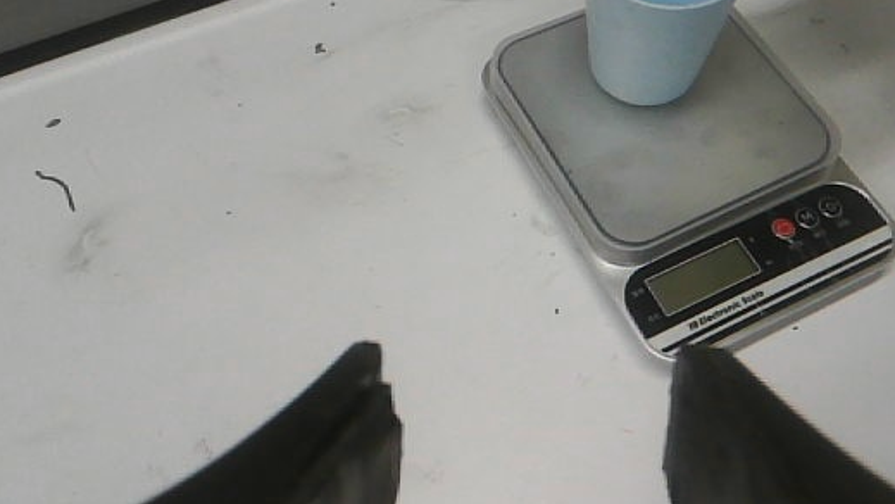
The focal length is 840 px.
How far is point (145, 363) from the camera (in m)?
0.393
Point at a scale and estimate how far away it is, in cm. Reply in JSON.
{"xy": [719, 214], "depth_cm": 40.7}
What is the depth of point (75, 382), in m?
0.387
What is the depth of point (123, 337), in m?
0.399
